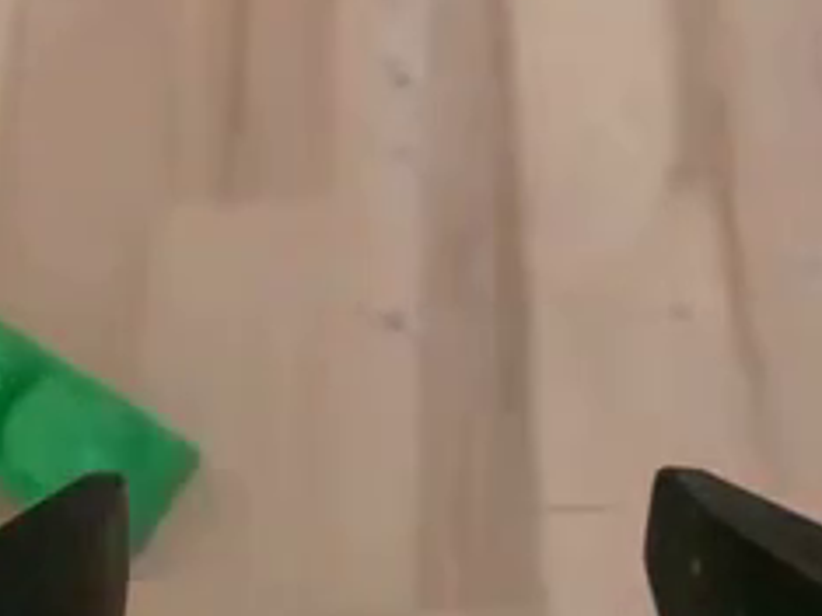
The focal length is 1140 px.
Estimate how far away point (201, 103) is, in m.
0.296
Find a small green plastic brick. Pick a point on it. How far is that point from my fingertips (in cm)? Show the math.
Where the fingertips would meet: at (384, 518), depth ≈ 10.9 cm
Small green plastic brick: at (1, 400), depth ≈ 24.1 cm
Ahead = object depth − fingertip depth = 24.1 − 10.9 = 13.2 cm
Right of the fingertips ≈ -6.9 cm
Down from the fingertips ≈ -0.2 cm
Straight-line distance = √(ahead² + right² + down²) = √(13.2² + (-6.9)² + (-0.2)²) = 14.9 cm
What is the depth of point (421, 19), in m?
0.290
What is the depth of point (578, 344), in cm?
25.1
